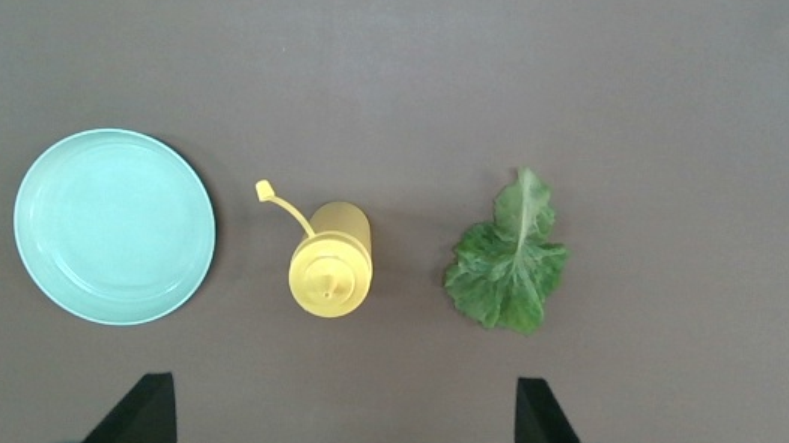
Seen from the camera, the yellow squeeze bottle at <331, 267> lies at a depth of 42.5 centimetres.
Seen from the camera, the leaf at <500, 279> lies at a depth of 57.6 centimetres.
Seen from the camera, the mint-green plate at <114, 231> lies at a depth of 58.7 centimetres.
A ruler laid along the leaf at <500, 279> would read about 15.5 centimetres.
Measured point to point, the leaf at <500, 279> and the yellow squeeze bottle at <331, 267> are 21.8 centimetres apart.
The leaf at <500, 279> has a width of 10.3 centimetres.
